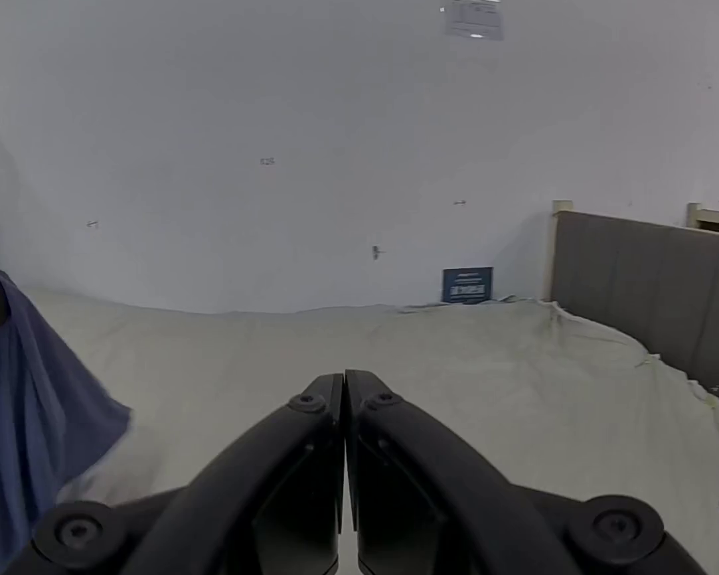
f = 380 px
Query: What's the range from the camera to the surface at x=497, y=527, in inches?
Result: about 2.1 inches
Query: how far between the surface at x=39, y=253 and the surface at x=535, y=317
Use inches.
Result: about 67.8 inches
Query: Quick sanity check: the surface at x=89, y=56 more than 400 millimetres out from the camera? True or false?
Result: true
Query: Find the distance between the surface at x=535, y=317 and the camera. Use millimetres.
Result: about 1005 millimetres
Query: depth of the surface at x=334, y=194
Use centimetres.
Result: about 112.8 centimetres
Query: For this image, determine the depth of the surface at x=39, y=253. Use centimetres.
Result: about 110.3 centimetres
